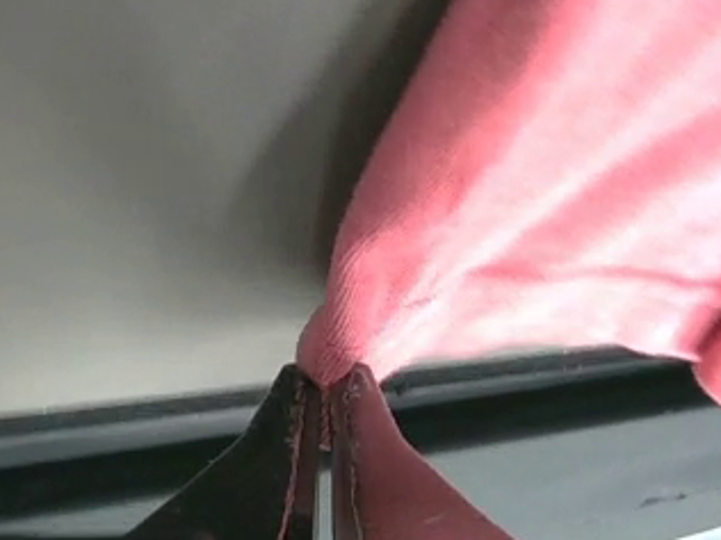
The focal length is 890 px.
Q: Please verify whether the lens is less than 6.6 centimetres from the pinched cloth at [368, 320].
A: no
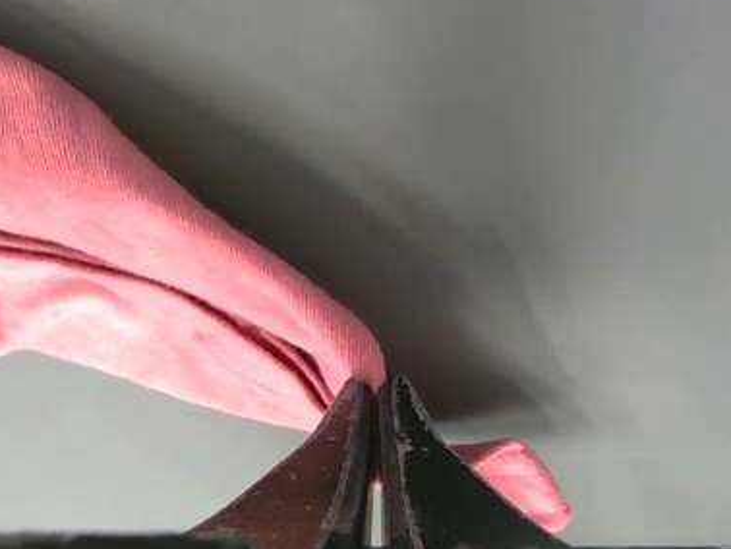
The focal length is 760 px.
Q: Please verify whether the lens is less than 8 centimetres from the point at [484, 138].
A: no
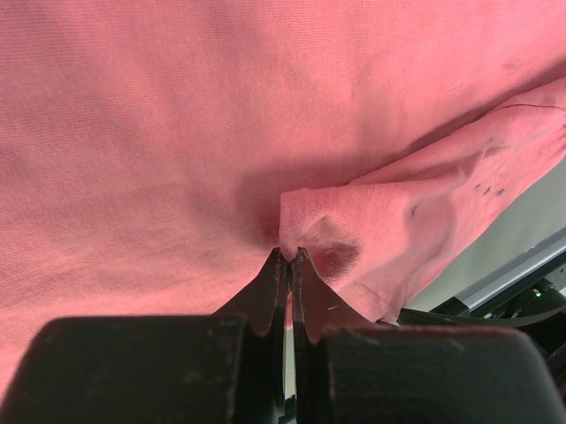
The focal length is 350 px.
Q: Please verify whether the lens is less than 20 centimetres from the salmon pink t-shirt at [177, 132].
A: yes
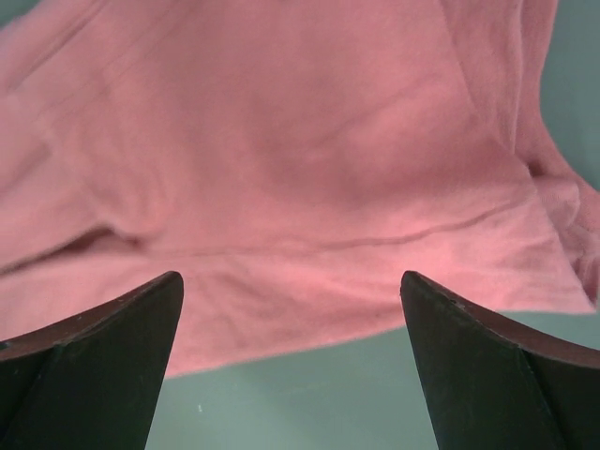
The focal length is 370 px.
Q: Please verify whether the lens is less than 30 centimetres from the point at [327, 255].
A: yes
